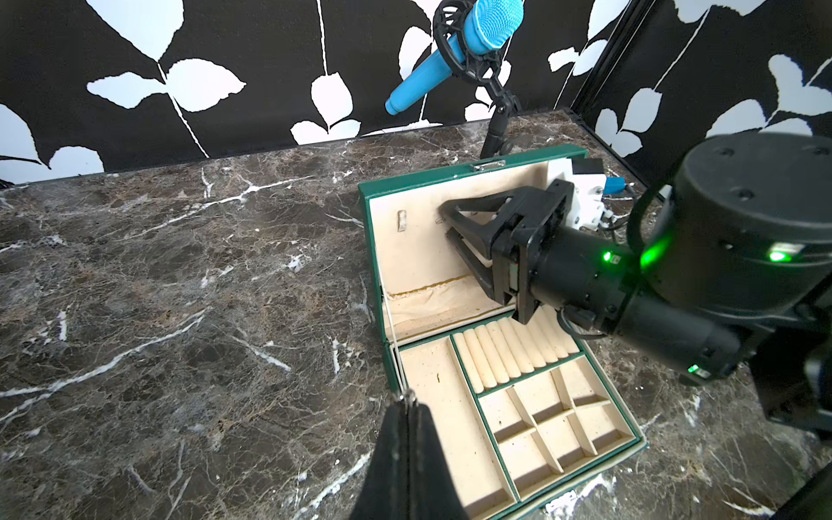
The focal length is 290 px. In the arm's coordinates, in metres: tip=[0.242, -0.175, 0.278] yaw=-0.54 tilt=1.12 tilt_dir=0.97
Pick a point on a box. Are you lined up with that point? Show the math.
Box: at (535, 423)
Spot straight below the gripper: (378, 464)
Offset right in the picture ≈ 0.160 m
Offset up in the picture ≈ 0.031 m
Picture right, in the arm's axes = (cos(yaw), sin(yaw)) = (cos(-0.54), sin(-0.54)) = (0.858, -0.514)
Picture up, in the arm's axes = (-sin(yaw), cos(yaw)) = (0.514, 0.858)
Move = offset right × picture right + offset up × picture up = 0.160 × (0.858, -0.514) + 0.031 × (0.514, 0.858) = (0.153, -0.056) m
Goal = tip + move = (0.242, -0.175) + (0.153, -0.056) = (0.395, -0.231) m
Length of the move = √(0.153² + (-0.056)²) = 0.163 m
Lined up (within 0.02 m)? 0.163 ≥ 0.02, so no
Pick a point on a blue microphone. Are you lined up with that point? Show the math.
Blue microphone: at (495, 17)
Spot straight below the gripper: (378, 464)
Offset right in the picture ≈ 0.087 m
Offset up in the picture ≈ 0.335 m
Picture right, in the arm's axes = (cos(yaw), sin(yaw)) = (cos(-0.54), sin(-0.54)) = (0.858, -0.514)
Picture up, in the arm's axes = (-sin(yaw), cos(yaw)) = (0.514, 0.858)
Move = offset right × picture right + offset up × picture up = 0.087 × (0.858, -0.514) + 0.335 × (0.514, 0.858) = (0.247, 0.243) m
Goal = tip + move = (0.242, -0.175) + (0.247, 0.243) = (0.489, 0.068) m
Length of the move = √(0.247² + 0.243²) = 0.346 m
Lined up (within 0.02 m)? 0.346 ≥ 0.02, so no
